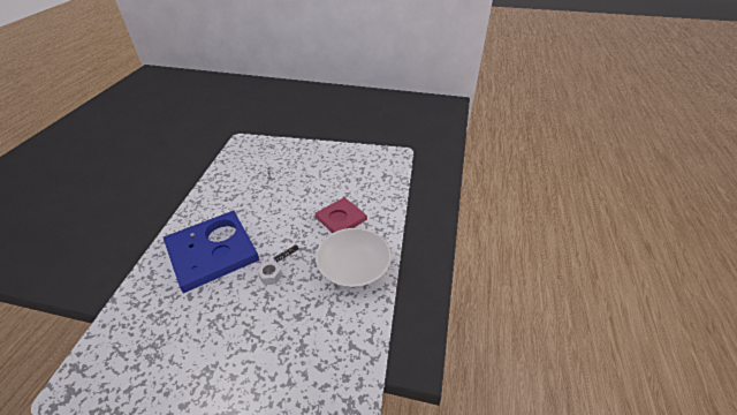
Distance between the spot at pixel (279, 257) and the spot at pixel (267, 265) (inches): 1
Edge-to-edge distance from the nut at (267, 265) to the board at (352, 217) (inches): 4
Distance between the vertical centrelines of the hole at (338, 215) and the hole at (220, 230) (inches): 8
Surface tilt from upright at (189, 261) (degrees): 89
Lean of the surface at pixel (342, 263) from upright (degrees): 90
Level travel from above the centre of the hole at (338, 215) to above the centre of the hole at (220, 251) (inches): 8
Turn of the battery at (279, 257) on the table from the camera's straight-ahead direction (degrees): 50
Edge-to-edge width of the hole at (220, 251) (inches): 1
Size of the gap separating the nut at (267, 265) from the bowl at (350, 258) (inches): 2
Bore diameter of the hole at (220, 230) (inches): 2
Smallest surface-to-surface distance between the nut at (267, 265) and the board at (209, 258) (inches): 1
